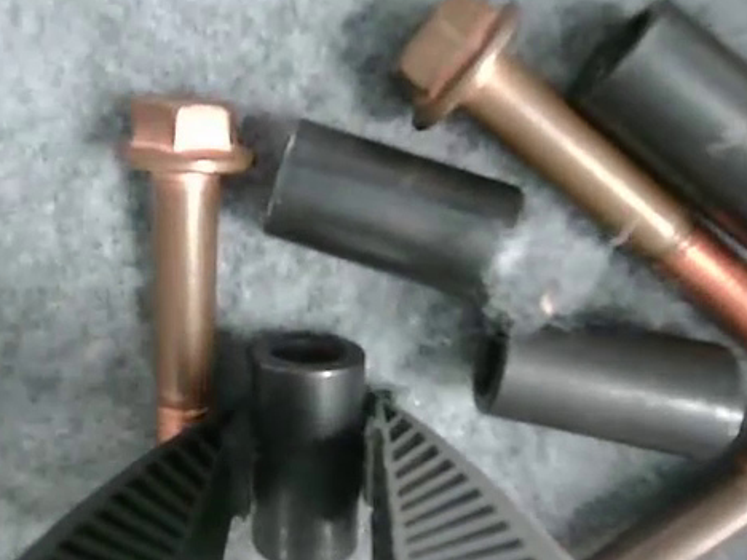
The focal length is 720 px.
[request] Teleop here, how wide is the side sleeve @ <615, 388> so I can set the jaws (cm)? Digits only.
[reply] 1.7
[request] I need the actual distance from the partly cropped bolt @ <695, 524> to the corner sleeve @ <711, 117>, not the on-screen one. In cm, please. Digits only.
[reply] 6.3
